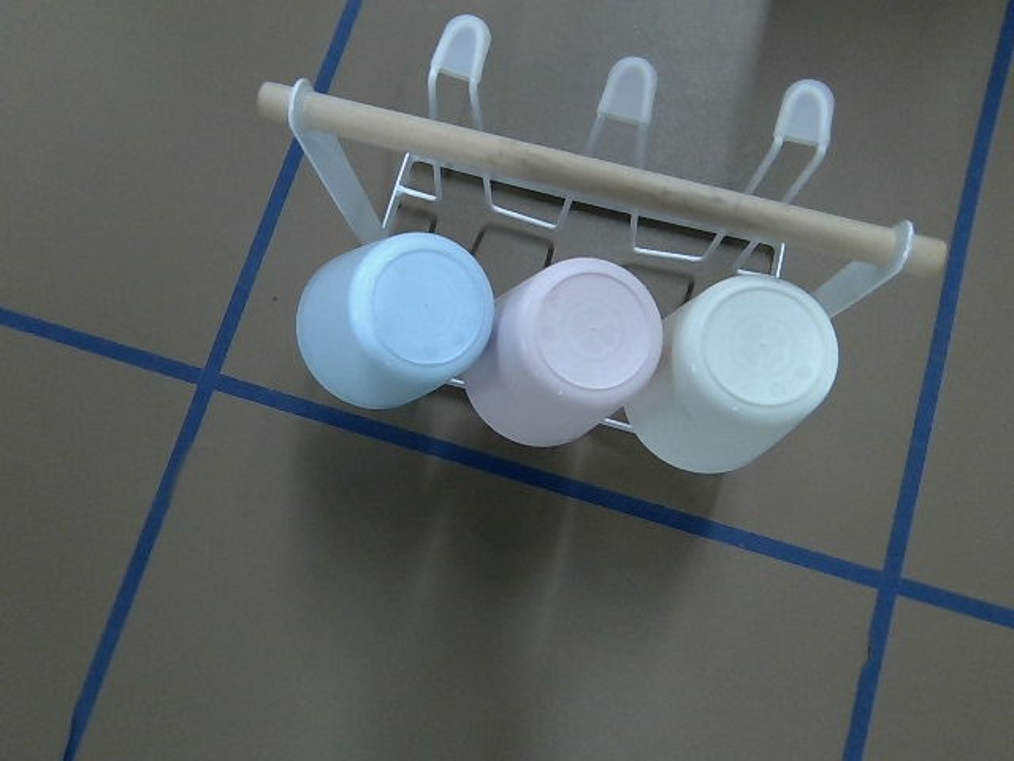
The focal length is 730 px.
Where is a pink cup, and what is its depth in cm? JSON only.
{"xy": [575, 344], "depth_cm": 26.5}
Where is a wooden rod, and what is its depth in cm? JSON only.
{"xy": [745, 214], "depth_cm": 25.6}
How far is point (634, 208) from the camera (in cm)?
26.3
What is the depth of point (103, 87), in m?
0.46
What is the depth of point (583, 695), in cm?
39.2
